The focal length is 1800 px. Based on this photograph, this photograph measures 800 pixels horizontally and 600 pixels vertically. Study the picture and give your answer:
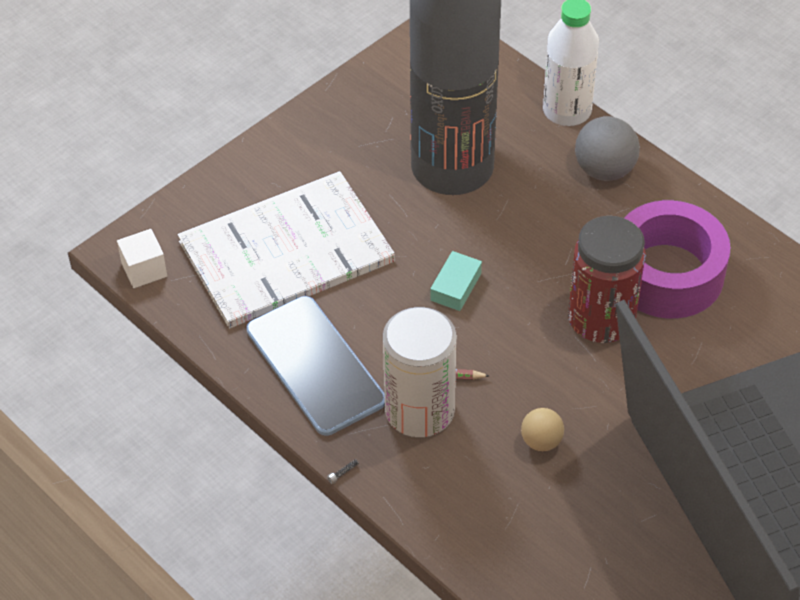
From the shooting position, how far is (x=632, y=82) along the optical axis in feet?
9.741

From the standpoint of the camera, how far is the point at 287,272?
179.9 centimetres

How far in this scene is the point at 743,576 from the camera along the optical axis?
4.945ft

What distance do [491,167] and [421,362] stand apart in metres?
0.354

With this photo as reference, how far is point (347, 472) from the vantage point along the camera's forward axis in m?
1.667

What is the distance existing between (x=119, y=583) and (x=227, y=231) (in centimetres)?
64.2

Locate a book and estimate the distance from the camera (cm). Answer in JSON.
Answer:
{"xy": [285, 249], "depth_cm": 181.7}

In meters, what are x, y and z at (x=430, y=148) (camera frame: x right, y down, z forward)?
(0.031, -0.154, 1.829)

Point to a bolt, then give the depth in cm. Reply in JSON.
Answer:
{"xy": [341, 472], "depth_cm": 165.8}

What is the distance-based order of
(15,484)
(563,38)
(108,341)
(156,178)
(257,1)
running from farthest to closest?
(257,1) → (156,178) → (108,341) → (563,38) → (15,484)

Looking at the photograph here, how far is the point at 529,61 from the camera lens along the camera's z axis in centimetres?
199.5

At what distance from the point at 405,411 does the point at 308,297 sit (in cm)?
19.1

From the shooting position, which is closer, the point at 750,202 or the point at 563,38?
the point at 563,38

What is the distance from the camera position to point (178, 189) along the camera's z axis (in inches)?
74.19

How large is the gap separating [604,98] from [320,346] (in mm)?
1324

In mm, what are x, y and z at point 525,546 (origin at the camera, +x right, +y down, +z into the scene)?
(113, 221, 1616)

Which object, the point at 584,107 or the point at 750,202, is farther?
the point at 750,202

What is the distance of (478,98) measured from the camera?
1772 mm

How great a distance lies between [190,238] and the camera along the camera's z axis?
5.996ft
